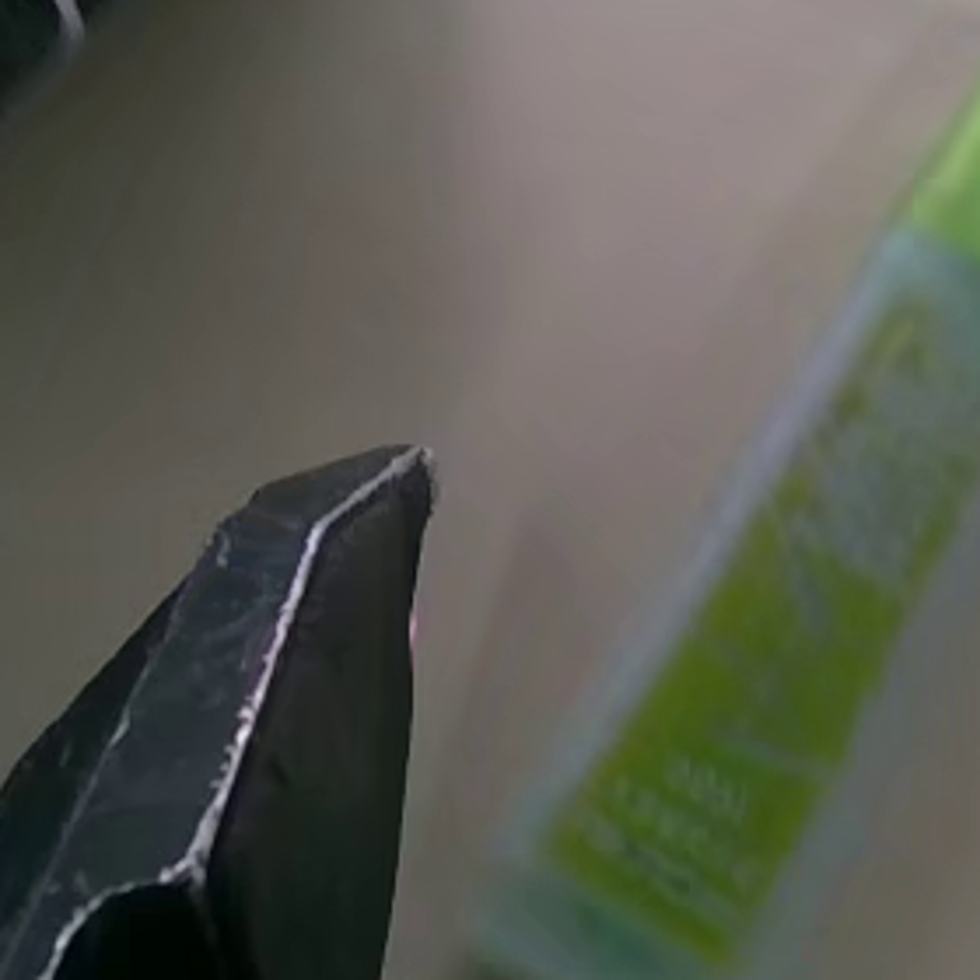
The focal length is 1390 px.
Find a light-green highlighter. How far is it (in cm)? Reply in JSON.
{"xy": [677, 845], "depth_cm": 10.5}
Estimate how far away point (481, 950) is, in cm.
11.1
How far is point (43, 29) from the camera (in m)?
0.102
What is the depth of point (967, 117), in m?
0.146
